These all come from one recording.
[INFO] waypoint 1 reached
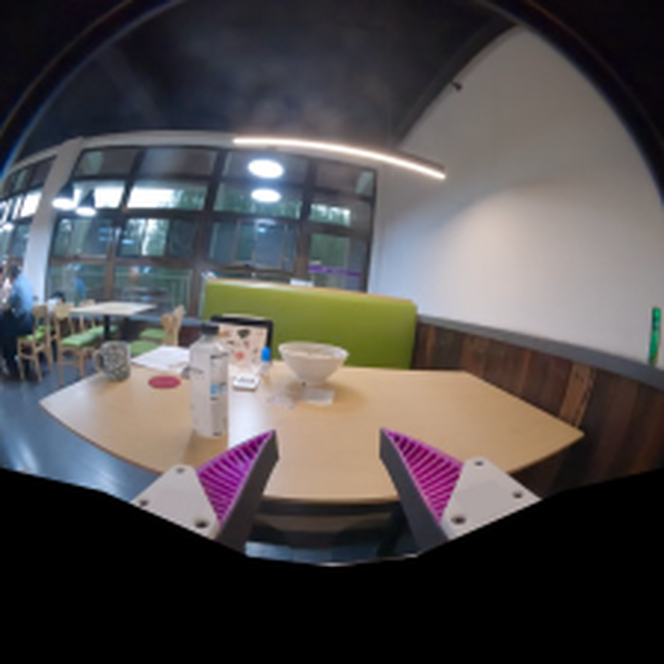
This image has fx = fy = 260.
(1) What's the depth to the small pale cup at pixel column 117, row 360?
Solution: 18.8 in or so.
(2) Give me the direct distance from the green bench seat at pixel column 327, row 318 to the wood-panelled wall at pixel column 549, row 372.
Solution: Roughly 45.9 in in a straight line.
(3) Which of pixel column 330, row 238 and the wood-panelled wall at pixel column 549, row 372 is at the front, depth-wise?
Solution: Pretty sure it's the wood-panelled wall at pixel column 549, row 372.
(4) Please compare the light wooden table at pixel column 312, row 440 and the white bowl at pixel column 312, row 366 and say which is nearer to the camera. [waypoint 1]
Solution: Going with the light wooden table.
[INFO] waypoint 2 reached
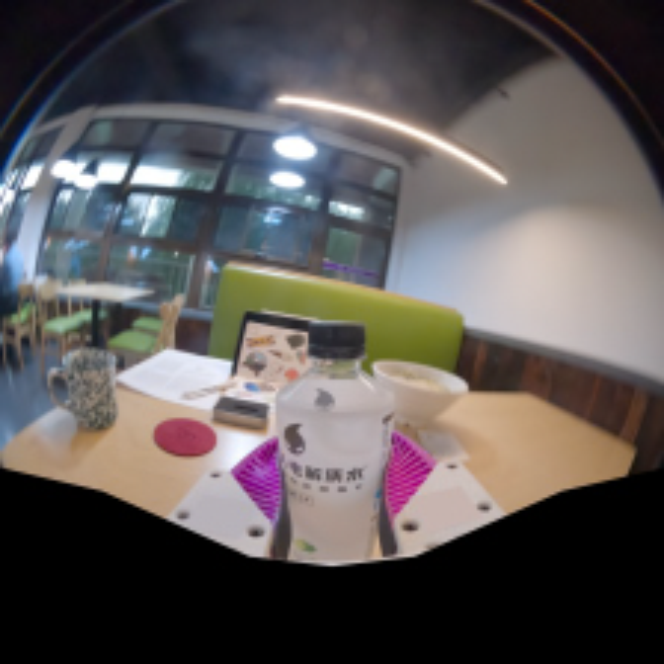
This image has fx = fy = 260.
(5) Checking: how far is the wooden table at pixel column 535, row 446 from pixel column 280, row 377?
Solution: Roughly 24.2 in.
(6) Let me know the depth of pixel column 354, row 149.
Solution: 101.3 in or so.
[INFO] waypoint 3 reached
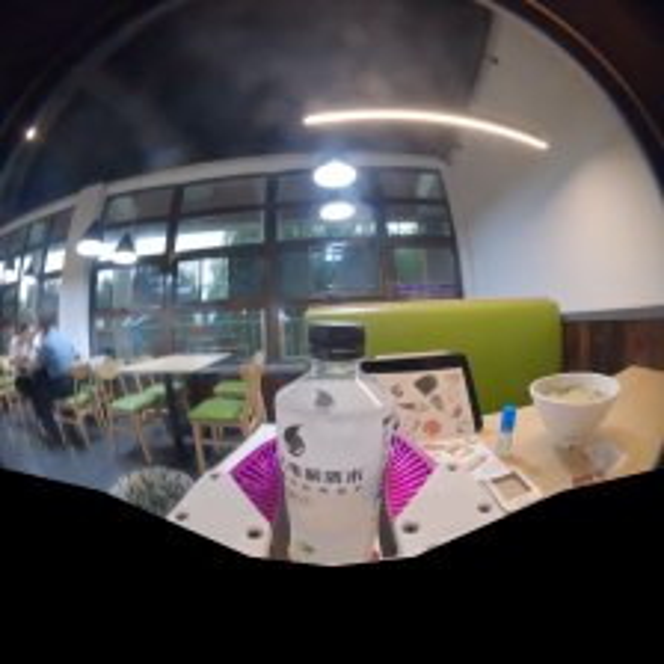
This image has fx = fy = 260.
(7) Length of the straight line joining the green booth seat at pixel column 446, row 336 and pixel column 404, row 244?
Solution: Best guess: 77.2 in.
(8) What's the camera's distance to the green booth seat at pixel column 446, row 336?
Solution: It's about 43.5 in away.
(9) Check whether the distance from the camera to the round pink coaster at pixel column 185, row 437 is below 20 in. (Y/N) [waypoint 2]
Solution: Y.
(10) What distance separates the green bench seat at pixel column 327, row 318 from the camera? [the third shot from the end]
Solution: The green bench seat at pixel column 327, row 318 sits about 58.5 in away.
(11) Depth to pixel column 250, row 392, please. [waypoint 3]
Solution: It's 78.7 in away.
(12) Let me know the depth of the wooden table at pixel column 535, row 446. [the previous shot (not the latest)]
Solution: The camera is 15.2 in from the wooden table at pixel column 535, row 446.
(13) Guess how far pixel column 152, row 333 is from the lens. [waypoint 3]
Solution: Approximately 110.7 in.
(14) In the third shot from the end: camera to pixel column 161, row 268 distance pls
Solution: The depth is 99.6 in.
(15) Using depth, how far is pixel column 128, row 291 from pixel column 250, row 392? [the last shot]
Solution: It's about 104.5 in.
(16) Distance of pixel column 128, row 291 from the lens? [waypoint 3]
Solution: It's 111.3 in away.
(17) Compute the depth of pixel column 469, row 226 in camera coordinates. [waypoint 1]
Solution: Pixel column 469, row 226 sits about 47.8 in away.
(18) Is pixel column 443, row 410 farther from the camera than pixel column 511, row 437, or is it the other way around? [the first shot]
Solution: My answer is pixel column 443, row 410.
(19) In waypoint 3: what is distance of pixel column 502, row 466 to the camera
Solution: Maybe 16.3 in.
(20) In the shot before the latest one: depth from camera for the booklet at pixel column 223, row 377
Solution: 20.8 in or so.
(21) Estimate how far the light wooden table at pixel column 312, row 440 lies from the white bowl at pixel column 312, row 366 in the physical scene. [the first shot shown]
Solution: Estimated: 10.8 in.
